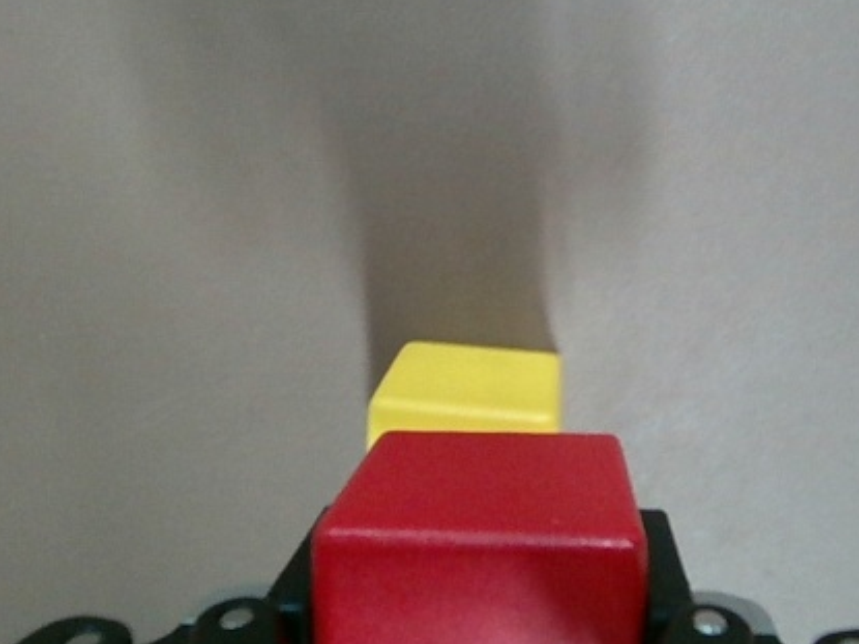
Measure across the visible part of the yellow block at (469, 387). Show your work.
Real span ≈ 5.4 cm
Endpoints: (373, 395), (559, 381)
Apparent span = √((559 - 373)² + (395 - 381)²) = 187 px
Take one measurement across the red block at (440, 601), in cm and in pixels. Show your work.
Real span ≈ 4.8 cm
Endpoints: (315, 601), (644, 601)
Apparent span = 644 - 315 = 329 px
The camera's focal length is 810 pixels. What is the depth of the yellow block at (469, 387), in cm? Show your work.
Distance from the camera = focal length × real span / apparent span = 810 × 5.4 / 187 = 23.4 cm
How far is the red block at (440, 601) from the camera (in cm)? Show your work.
Distance from the camera = focal length × real span / apparent span = 810 × 4.8 / 329 = 11.8 cm
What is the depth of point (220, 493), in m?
0.273
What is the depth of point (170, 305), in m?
0.257
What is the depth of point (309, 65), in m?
0.238
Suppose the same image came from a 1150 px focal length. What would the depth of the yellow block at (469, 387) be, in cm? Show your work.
Distance from the camera = focal length × real span / apparent span = 1150 × 5.4 / 187 = 33.2 cm
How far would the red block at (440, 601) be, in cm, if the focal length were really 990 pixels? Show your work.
Distance from the camera = focal length × real span / apparent span = 990 × 4.8 / 329 = 14.4 cm
